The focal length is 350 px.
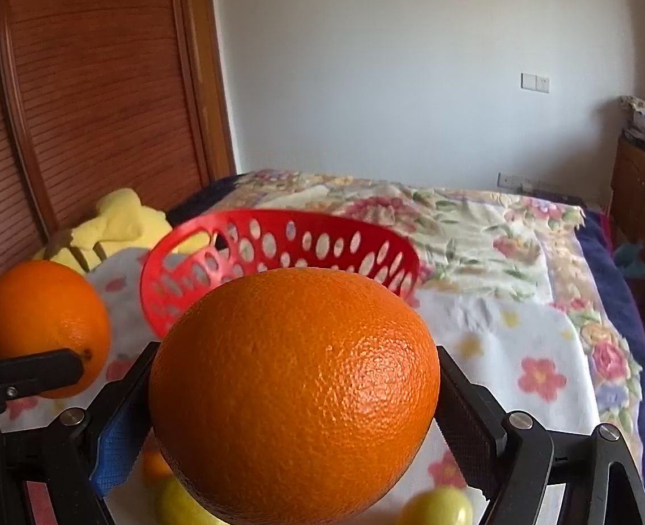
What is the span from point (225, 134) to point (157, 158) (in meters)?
1.28

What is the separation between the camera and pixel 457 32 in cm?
144.5

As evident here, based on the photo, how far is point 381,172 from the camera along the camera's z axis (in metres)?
2.08

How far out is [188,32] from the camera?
1.01 meters

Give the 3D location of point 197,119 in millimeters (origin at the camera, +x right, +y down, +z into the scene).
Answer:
(-473, -548, 1195)

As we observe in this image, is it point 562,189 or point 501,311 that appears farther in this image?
point 562,189

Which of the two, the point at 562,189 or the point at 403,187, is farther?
the point at 562,189

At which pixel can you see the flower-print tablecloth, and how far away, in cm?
(520, 344), 31.5 cm

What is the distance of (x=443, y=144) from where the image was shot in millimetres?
1846

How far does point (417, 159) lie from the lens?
195.5 centimetres

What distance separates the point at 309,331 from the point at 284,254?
0.33 metres

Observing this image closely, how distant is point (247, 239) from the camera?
393mm

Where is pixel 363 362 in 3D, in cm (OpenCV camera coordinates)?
(0.9, 2.2, 7.5)

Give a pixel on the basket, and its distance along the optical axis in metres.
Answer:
(281, 242), 0.398 metres

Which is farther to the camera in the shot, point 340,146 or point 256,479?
point 340,146

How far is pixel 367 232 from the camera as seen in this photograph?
1.193 feet

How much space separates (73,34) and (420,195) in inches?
49.31

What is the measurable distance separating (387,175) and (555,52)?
4.261 ft

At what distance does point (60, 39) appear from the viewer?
1.902 feet
